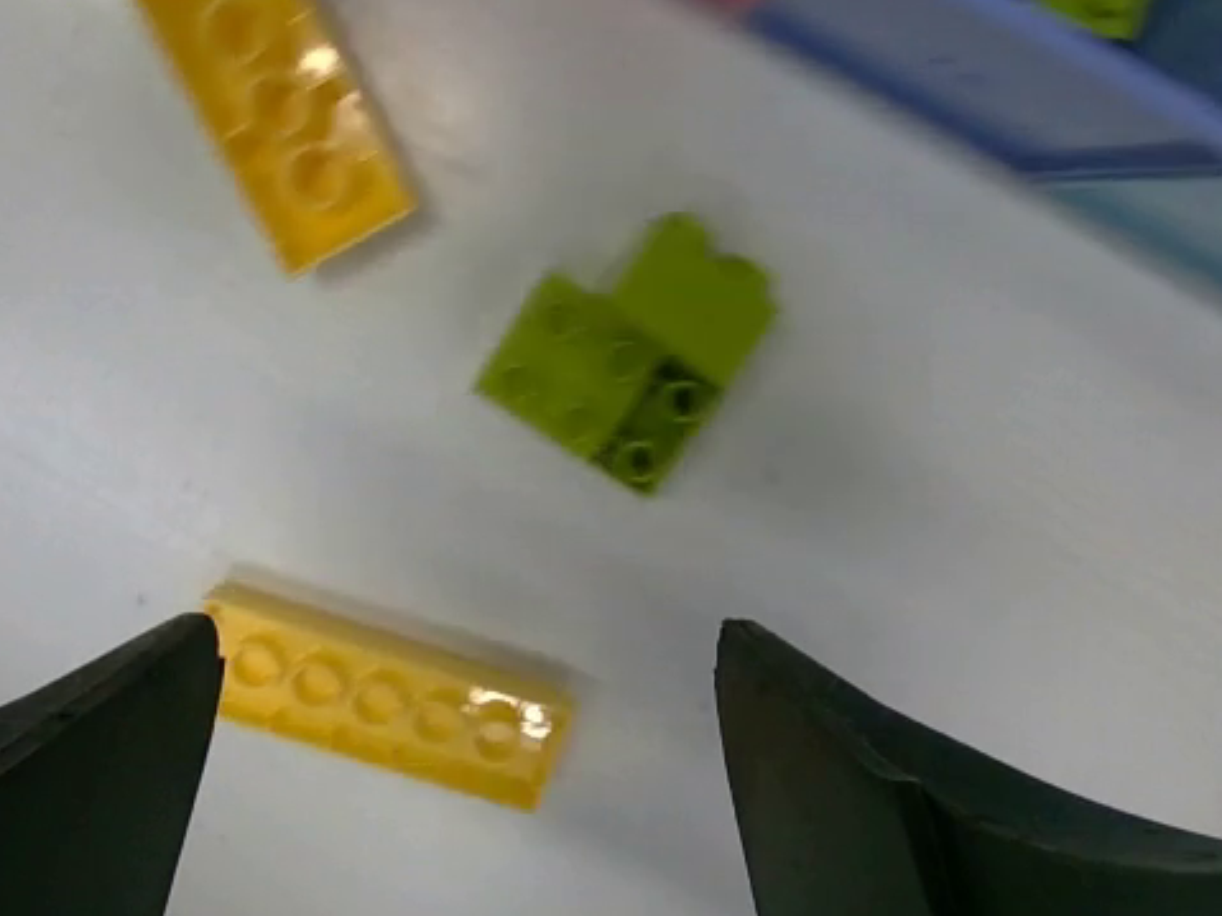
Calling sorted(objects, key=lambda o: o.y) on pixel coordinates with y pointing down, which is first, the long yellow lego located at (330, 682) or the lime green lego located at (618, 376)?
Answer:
The lime green lego
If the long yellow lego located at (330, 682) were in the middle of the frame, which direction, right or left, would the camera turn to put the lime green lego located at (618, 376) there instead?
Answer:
Right
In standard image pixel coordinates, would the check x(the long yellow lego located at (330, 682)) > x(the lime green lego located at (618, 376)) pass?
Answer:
No
